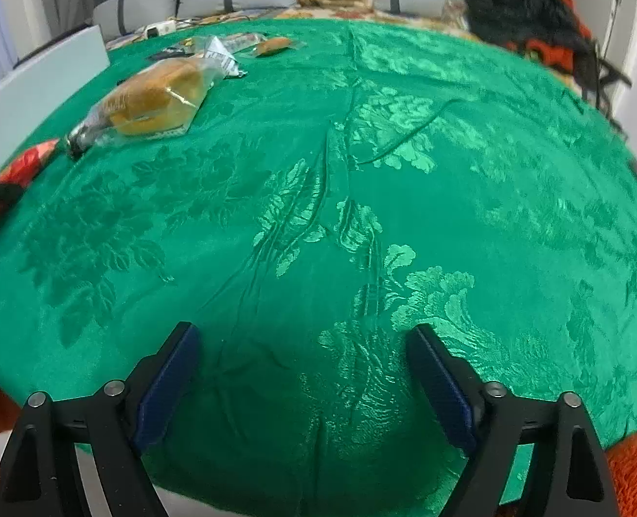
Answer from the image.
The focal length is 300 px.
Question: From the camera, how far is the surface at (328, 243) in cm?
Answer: 15.1

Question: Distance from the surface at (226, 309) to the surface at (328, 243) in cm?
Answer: 5.9

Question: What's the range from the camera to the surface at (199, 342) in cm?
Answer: 11.2

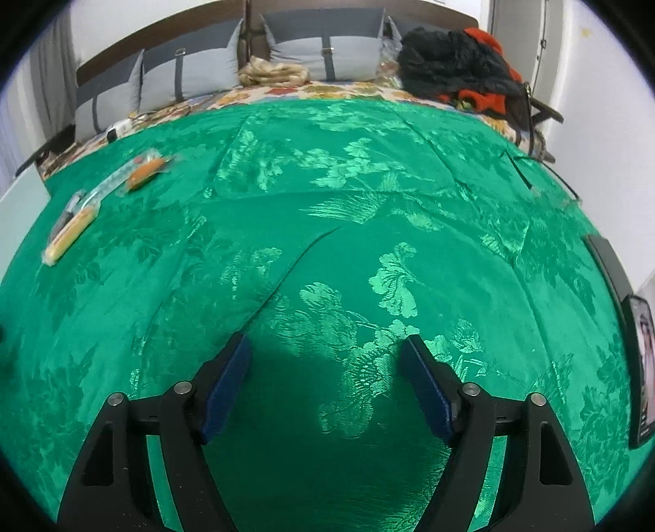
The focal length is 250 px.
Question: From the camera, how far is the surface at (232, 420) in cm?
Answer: 10.0

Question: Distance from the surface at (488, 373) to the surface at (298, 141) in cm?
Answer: 29.4

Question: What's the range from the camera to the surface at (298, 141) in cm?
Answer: 27.3

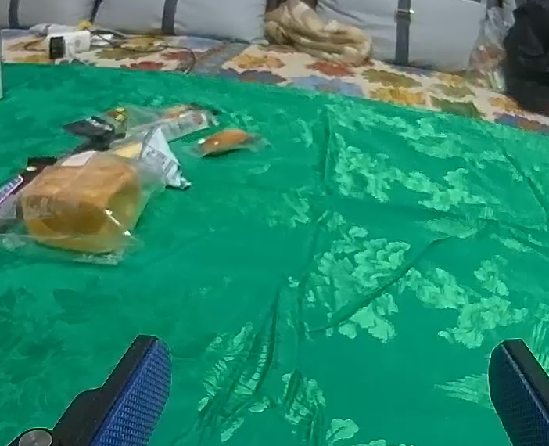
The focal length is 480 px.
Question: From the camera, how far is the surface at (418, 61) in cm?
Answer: 138.7

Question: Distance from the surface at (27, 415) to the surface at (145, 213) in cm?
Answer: 20.5

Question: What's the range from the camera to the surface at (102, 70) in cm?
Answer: 75.5

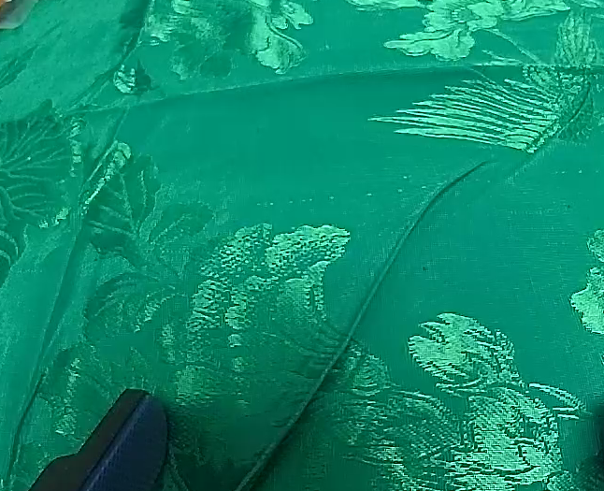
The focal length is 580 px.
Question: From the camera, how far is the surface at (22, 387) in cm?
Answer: 13.0

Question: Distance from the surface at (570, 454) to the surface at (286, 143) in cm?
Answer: 11.4

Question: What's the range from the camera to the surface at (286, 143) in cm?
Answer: 16.9

